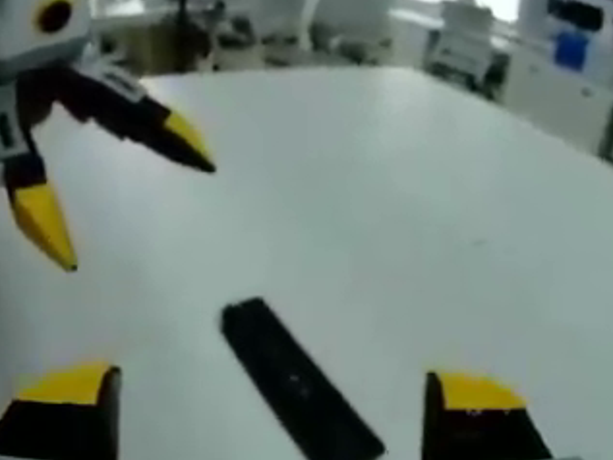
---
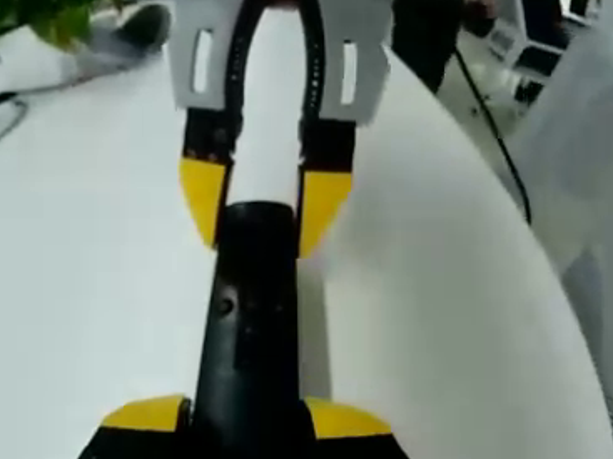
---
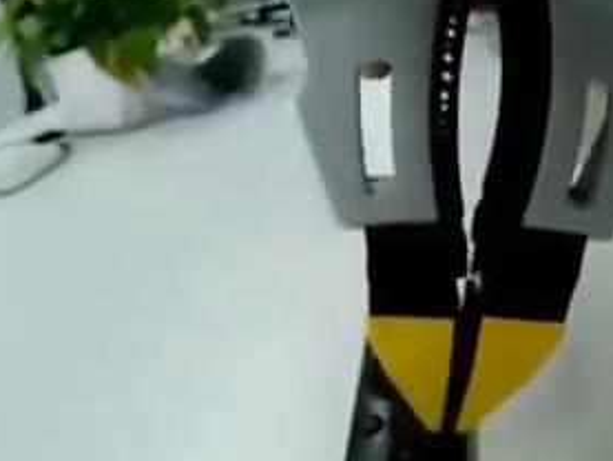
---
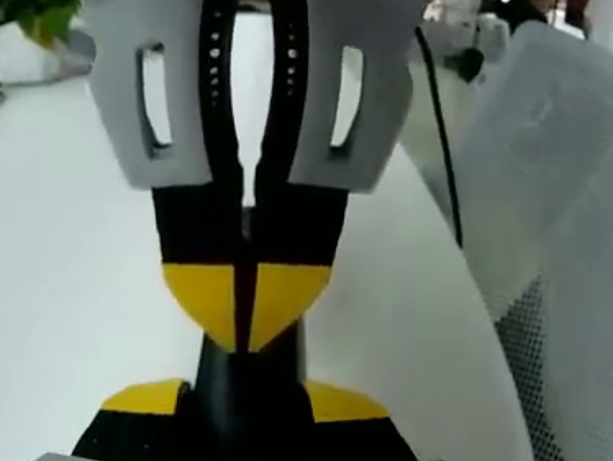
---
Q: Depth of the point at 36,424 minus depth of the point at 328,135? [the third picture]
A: about 3.1 in
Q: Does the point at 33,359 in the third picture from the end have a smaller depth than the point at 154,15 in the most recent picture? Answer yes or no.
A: no
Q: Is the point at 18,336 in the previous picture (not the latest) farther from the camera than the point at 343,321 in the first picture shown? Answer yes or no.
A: no
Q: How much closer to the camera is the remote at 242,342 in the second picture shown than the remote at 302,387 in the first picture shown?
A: 5.0 in
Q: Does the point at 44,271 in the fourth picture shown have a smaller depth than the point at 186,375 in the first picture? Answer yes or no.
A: yes
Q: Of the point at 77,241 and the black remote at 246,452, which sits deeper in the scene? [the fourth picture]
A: the point at 77,241
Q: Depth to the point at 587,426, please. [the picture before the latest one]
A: about 5.2 in
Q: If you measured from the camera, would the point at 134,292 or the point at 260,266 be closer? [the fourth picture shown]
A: the point at 260,266
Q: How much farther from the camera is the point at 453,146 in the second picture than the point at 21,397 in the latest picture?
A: 8.1 in
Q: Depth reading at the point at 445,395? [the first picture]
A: about 3.7 in
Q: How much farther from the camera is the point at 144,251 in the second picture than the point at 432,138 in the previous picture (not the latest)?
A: 4.7 in
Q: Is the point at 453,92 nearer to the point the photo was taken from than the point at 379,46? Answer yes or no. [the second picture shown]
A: no
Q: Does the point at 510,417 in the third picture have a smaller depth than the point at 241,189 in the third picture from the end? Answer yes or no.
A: yes
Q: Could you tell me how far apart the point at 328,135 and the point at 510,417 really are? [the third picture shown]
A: about 4.6 in
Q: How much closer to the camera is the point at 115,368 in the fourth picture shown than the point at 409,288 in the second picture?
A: 2.9 in
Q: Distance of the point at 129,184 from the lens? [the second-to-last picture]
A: about 16.0 in
